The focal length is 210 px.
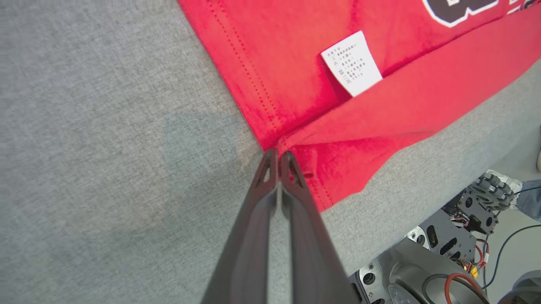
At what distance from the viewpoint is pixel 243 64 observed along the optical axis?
104 mm

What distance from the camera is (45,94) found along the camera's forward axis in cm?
8.6

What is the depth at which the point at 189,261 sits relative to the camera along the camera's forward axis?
0.115 m

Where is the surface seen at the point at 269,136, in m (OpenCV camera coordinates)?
(0.000, -0.005, 0.113)

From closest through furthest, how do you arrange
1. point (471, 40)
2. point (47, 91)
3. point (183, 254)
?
point (47, 91) → point (183, 254) → point (471, 40)

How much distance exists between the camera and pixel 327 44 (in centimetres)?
11.4

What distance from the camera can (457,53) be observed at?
0.437ft

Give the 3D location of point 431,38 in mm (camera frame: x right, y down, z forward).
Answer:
(105, -70, 130)

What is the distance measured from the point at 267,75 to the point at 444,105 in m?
0.121

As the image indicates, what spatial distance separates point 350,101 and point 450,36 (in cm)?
9.4

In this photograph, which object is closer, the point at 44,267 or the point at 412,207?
the point at 44,267

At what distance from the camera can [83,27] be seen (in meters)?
0.086

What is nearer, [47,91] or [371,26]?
[47,91]

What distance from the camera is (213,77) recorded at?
0.103 m

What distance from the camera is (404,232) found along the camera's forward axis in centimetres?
17.8

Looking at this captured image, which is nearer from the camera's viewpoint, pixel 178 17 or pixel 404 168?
pixel 178 17

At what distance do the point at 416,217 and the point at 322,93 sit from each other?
14.6 cm

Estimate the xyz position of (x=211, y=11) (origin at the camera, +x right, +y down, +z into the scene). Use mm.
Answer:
(-28, -64, 97)

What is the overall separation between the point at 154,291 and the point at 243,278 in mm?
94

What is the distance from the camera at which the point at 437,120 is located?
13.5cm

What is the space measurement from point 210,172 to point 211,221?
0.092ft

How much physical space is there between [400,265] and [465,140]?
1.073ft

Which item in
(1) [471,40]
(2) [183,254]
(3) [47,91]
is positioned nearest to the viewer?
(3) [47,91]
